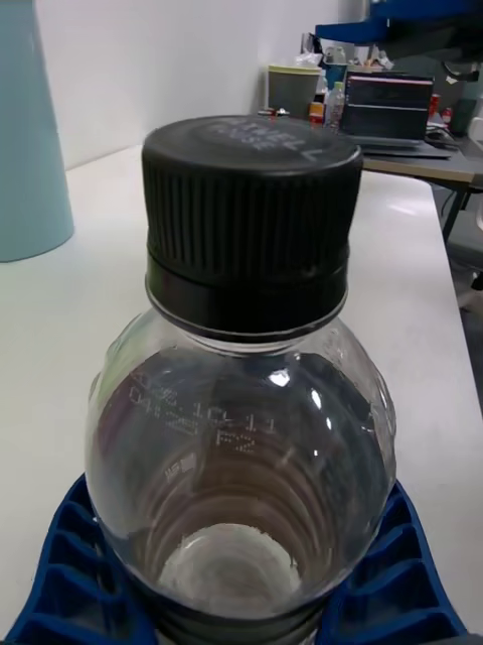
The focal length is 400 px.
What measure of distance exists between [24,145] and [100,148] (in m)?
0.404

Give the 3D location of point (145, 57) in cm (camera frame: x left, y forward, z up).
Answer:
(19.1, 78.9, 53.7)

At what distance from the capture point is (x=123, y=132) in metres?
0.786

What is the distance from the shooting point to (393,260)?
0.459m

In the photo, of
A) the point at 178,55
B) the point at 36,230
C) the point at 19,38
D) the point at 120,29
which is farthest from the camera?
the point at 178,55

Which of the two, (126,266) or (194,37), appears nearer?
(126,266)

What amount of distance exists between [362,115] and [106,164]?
118.5 cm

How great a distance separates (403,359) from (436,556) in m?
0.154

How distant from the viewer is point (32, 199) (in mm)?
394

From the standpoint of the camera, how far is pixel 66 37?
598 millimetres

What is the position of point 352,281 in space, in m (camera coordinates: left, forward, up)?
(-0.118, 0.413, 0.045)

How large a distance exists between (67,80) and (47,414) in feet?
1.963

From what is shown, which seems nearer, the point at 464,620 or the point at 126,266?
the point at 464,620

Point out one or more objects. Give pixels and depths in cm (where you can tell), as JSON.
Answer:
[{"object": "light blue plastic cup", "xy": [29, 131], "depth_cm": 36.9}, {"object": "small clear plastic bottle", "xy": [242, 463]}, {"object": "ribbed black cap", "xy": [252, 217]}]

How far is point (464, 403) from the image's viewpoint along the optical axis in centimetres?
27.9

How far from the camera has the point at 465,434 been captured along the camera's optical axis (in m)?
0.256

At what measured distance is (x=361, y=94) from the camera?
4.844 ft

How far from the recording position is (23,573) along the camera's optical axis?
174 mm
